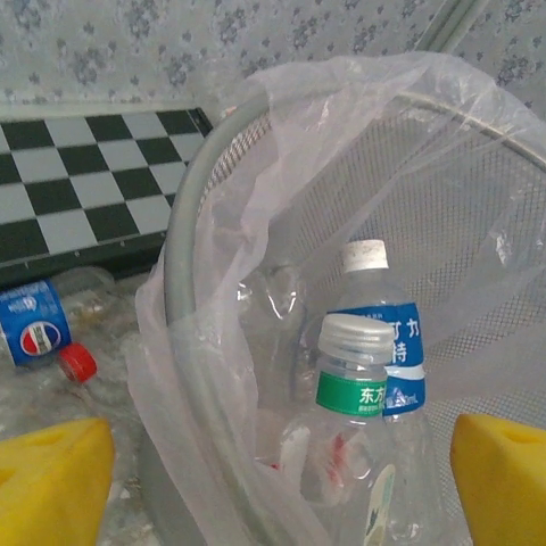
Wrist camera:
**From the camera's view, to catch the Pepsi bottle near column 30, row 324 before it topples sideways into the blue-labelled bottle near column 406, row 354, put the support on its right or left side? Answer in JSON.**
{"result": "right"}

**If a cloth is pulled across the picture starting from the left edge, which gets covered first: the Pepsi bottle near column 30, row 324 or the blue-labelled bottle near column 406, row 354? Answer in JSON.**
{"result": "the Pepsi bottle"}

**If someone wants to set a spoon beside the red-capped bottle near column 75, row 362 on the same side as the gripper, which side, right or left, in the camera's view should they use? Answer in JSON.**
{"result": "right"}

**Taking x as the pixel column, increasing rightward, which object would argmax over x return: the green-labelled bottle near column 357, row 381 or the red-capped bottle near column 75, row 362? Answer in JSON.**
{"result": "the green-labelled bottle"}

